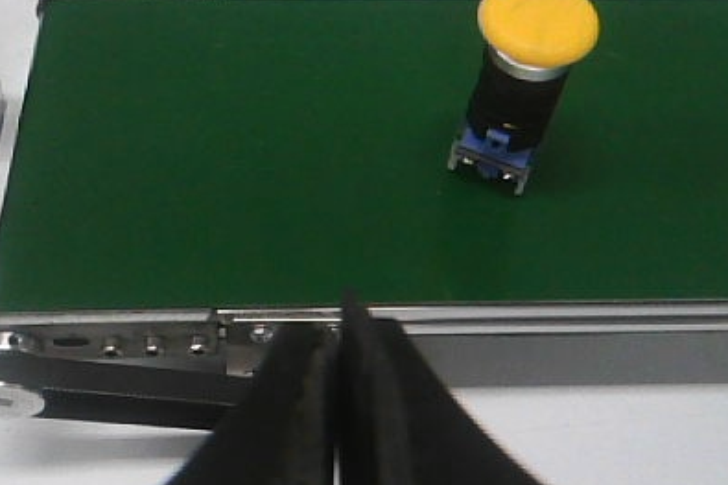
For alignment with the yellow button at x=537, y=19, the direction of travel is right.
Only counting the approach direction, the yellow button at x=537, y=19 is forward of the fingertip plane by 188 millimeters.
